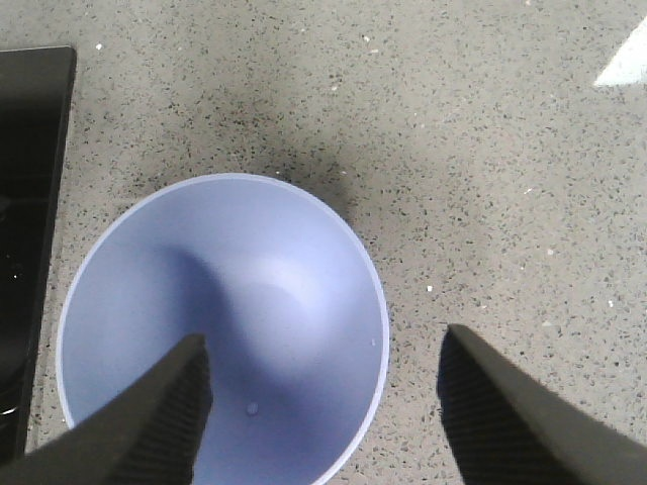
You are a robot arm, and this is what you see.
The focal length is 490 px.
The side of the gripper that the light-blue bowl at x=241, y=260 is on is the left.
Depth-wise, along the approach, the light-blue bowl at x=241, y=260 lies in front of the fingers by 174 mm.
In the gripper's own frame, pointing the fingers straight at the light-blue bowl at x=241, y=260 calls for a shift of 50 mm left and 49 mm down.
